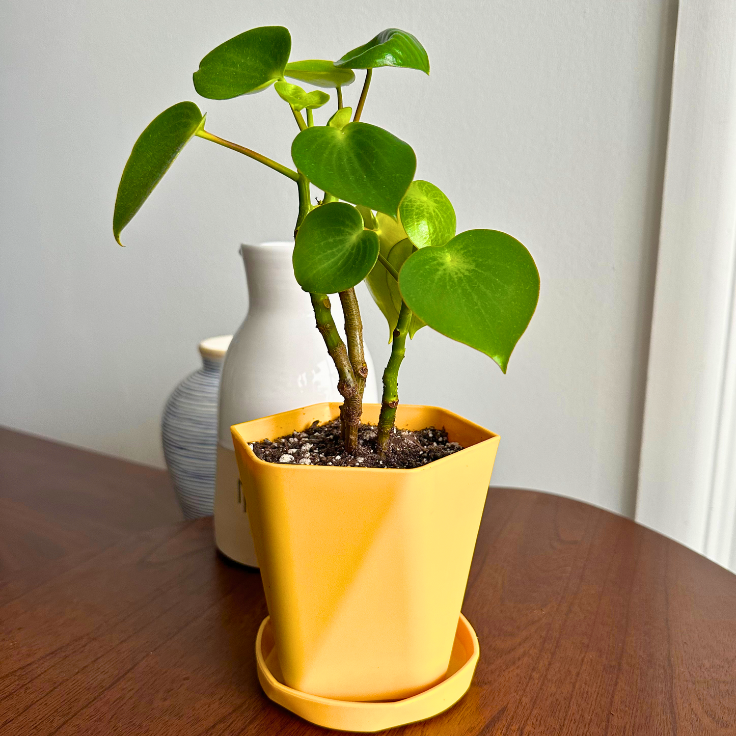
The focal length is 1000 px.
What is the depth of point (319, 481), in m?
0.447
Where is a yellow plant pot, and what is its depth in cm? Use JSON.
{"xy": [364, 555], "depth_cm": 45.9}
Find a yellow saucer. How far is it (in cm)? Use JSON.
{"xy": [370, 711], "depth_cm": 47.3}
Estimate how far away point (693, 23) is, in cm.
78.5
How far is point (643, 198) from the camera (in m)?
0.869
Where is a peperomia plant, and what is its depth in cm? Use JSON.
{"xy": [357, 214], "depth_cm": 42.6}
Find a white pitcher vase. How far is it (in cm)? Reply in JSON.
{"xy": [269, 377], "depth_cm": 60.7}
